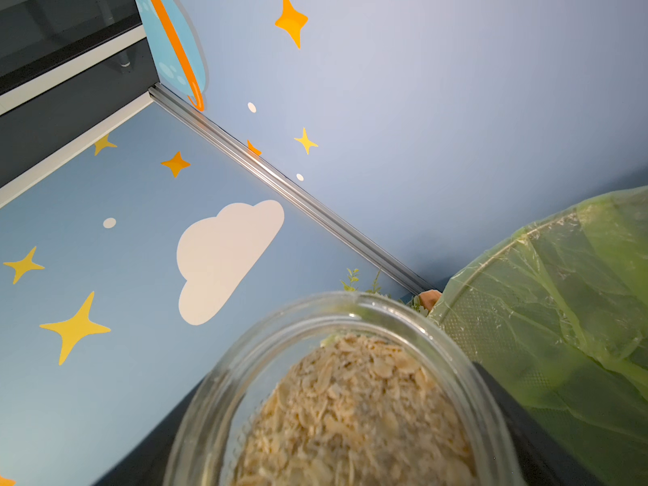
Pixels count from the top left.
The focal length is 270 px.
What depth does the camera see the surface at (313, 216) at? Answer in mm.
The estimated depth of the surface at (313, 216) from the camera is 706 mm.
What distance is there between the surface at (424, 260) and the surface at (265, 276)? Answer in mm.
The straight-line distance between the surface at (424, 260) and the surface at (265, 276) is 376 mm.
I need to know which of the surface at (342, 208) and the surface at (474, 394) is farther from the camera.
Comparing how far the surface at (342, 208) and the surface at (474, 394) are from the camera, the farther is the surface at (342, 208).
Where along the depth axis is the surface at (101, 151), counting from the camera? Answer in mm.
From where the picture was taken, the surface at (101, 151) is about 608 mm away.
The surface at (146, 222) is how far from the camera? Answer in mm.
The surface at (146, 222) appears at a camera distance of 591 mm.
